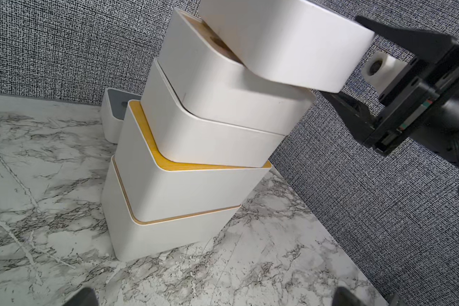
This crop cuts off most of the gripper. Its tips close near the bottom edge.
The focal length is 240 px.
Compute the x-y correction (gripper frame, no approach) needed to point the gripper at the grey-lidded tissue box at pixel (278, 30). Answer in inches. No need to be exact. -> right by 2 inches, then up by 4 inches
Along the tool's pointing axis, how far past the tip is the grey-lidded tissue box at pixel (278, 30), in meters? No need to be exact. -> 0.14 meters
